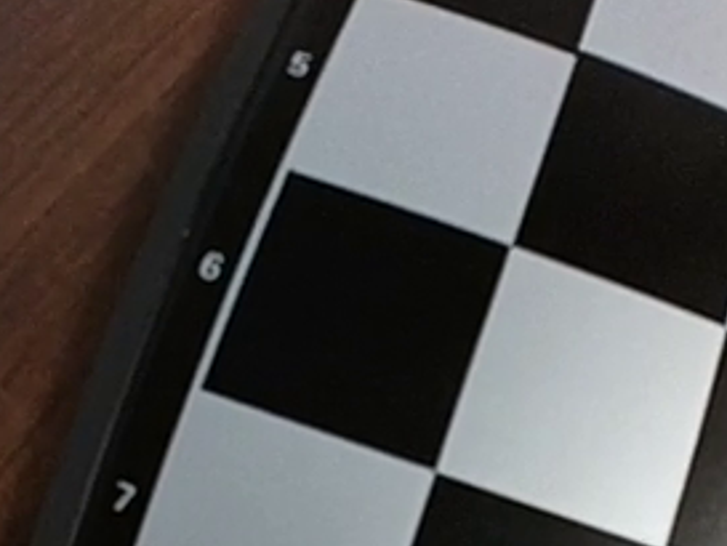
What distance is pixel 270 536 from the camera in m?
0.11

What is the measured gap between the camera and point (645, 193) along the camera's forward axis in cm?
12.1

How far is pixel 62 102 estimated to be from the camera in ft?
0.46

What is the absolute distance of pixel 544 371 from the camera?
113 mm

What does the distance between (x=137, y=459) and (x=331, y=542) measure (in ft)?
0.09

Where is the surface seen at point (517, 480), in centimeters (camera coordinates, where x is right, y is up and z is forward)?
(1.9, -2.6, 10.9)

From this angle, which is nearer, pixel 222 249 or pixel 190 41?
pixel 222 249

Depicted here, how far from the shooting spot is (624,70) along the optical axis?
12.6 centimetres

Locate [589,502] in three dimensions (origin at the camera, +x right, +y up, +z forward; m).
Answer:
(0.029, -0.029, 0.109)

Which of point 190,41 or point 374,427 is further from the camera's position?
point 190,41

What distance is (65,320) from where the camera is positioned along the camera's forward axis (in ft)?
0.43

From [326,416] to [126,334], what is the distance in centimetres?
2.9

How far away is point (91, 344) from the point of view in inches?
5.12

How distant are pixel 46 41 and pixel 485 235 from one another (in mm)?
83

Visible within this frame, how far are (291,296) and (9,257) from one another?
50 millimetres

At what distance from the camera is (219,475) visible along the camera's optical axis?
0.358 ft

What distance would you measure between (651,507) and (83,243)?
9.1 cm

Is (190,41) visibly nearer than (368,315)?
No

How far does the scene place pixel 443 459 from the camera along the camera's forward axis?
0.11 metres

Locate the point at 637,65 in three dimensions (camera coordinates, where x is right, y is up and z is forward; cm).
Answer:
(4.0, 3.2, 12.7)
